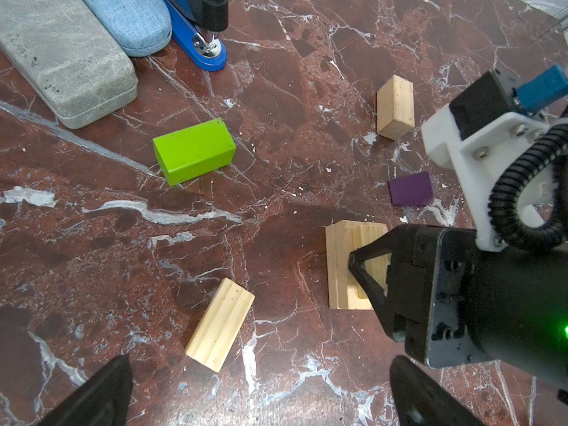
Prompt: Which direction, as seen by the camera, would carry the wood block @ x=217, y=329 toward the purple block @ x=410, y=188 rather than away from it: left or right?
Response: right

Prompt: To reach the lime-green block @ x=197, y=149 starting at the purple block @ x=410, y=188, which would be the wrong way to move in the image, left or right?
Response: right

Prompt: To wedge a folded napkin into the gap between the pale block @ x=344, y=238 and the lime-green block @ x=197, y=149, which side of the pale block @ x=344, y=238 should it go against, from the camera's view: left or right?
Response: left

Prompt: If a box is put right beside the wood block @ x=217, y=329 on its right-hand side in the picture, is it horizontally closer to the pale block @ x=344, y=238 than the wood block @ x=217, y=329 is?
Response: yes

